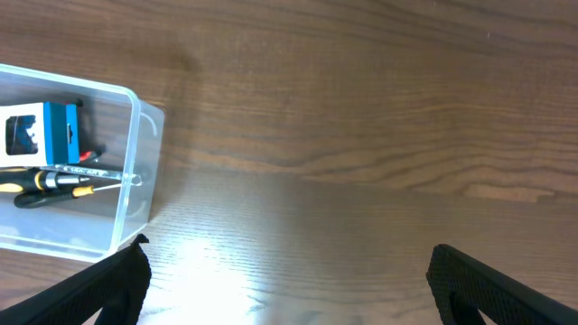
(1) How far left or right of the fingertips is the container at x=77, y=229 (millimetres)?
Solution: 290 millimetres left
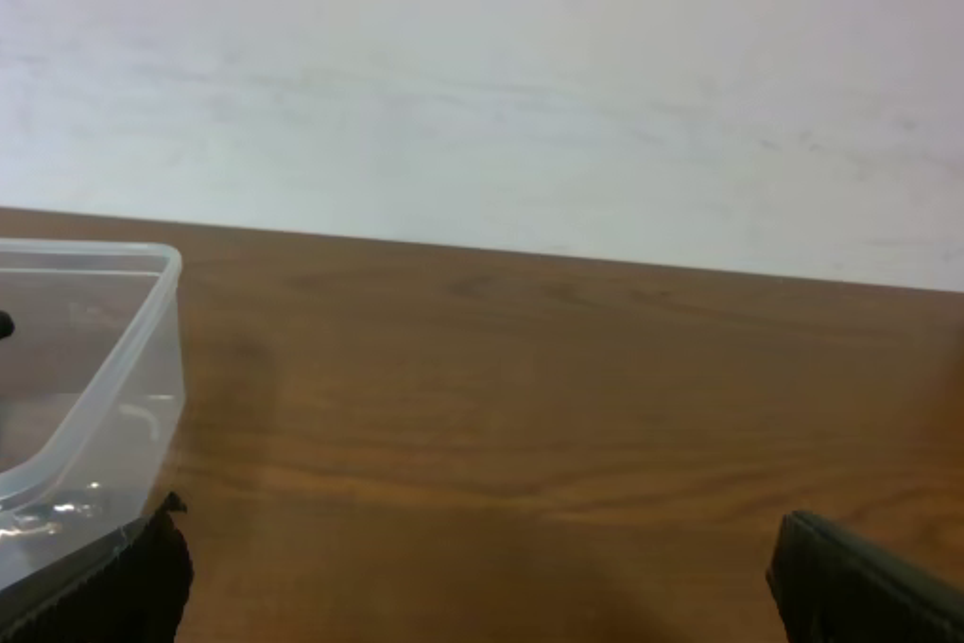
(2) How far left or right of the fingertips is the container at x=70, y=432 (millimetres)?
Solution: 144 millimetres left
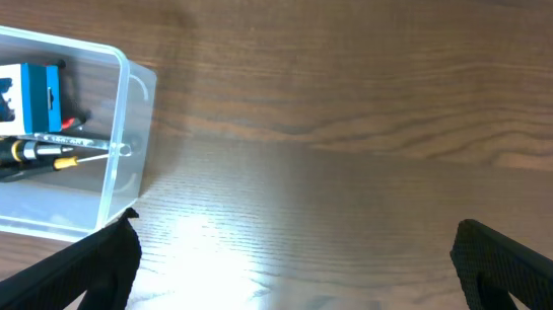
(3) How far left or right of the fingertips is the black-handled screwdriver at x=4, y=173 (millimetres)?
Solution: 335 millimetres left
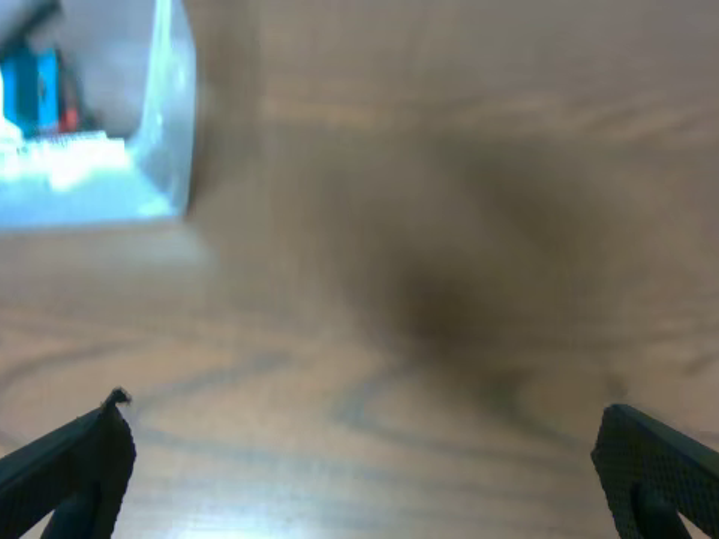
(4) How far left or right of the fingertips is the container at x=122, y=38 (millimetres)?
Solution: 203 millimetres left
